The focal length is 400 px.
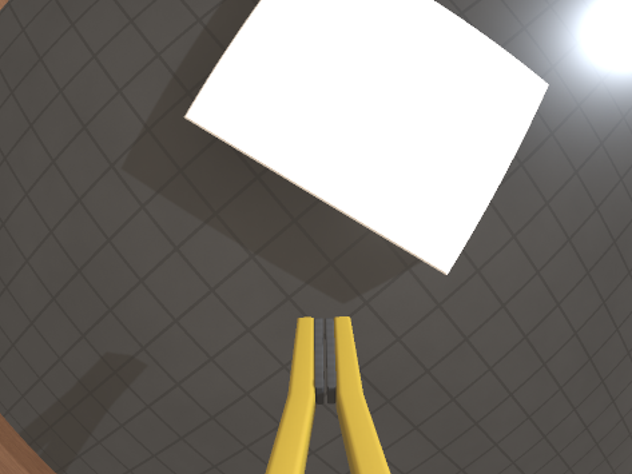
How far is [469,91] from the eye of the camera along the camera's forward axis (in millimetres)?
154

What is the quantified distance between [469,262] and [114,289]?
0.19m

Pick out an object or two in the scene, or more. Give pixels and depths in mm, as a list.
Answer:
- box (372, 100): 154 mm

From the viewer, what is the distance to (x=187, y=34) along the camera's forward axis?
0.585 ft

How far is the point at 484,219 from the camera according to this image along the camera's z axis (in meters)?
0.20

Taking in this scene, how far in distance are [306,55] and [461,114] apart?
0.07 metres

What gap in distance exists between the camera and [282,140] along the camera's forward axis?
15.6 centimetres

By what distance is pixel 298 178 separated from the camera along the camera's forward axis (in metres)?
0.16

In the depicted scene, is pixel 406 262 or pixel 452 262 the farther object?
pixel 406 262

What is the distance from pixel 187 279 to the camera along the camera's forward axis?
19.8cm

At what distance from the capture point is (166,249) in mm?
195

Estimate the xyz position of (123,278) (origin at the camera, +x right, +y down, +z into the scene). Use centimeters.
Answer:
(-10.2, 2.4, 19.7)

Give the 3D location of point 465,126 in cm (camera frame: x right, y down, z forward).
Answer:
(6.3, -4.6, 15.7)

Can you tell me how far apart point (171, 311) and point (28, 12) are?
0.20 m

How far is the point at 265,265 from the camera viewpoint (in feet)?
0.65

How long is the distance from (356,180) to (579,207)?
0.14m
